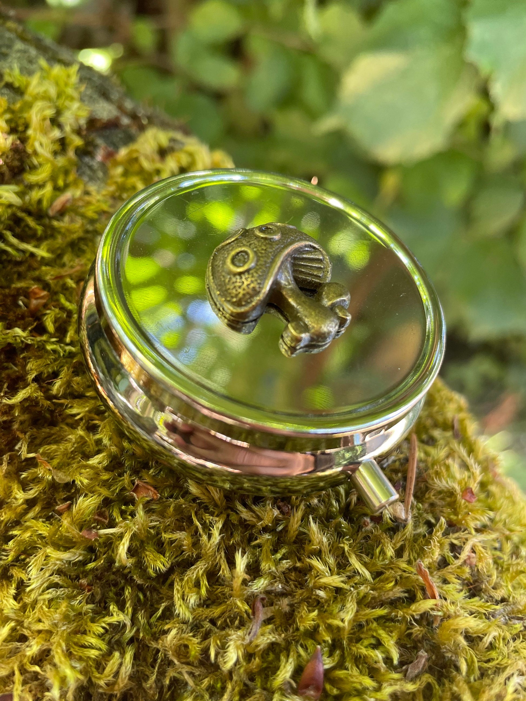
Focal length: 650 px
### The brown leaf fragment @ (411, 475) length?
0.013 metres

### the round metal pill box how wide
0.047 metres

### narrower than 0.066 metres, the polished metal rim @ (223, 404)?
Yes

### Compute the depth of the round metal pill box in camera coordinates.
0.088 metres

